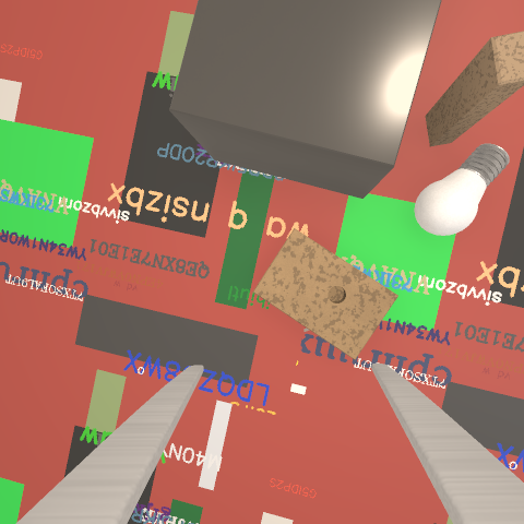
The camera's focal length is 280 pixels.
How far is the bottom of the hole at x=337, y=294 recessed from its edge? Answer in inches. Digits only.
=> 0.3
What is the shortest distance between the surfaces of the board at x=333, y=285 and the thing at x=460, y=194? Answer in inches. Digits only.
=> 1.4
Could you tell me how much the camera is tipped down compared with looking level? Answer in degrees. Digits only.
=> 81
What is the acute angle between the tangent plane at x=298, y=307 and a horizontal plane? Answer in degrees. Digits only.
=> 0
